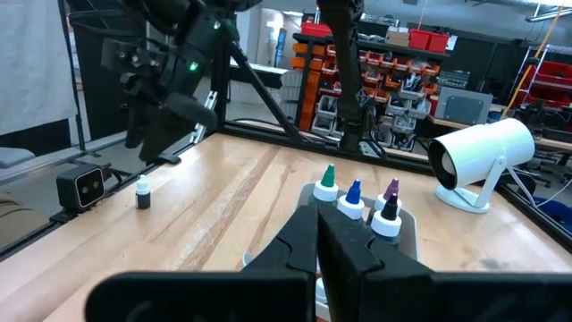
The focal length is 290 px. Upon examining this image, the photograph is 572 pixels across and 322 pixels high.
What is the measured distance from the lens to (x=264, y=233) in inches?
15.53

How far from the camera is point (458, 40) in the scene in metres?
4.17

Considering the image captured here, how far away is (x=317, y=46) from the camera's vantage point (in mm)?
2436

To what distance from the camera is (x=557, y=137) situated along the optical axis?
7.284 feet

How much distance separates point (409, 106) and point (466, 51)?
290.4 cm

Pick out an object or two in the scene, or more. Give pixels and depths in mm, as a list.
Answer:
- bottles (352, 199): 304 mm

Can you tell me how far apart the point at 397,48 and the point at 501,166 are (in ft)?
5.95

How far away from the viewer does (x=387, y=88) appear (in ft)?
7.11

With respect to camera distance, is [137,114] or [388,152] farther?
[388,152]

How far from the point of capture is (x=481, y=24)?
13.489 feet

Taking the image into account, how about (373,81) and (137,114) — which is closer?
(137,114)

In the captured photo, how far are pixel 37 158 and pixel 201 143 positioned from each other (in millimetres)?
2164

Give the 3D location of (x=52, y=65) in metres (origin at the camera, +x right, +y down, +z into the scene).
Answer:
(-1.694, -0.695, 2.067)

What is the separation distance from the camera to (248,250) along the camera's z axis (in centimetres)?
35.8

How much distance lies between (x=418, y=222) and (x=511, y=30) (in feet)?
16.51

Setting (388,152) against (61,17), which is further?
(61,17)

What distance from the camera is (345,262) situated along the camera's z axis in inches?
2.71

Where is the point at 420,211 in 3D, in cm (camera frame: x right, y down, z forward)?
(24.5, 9.1, 53.3)
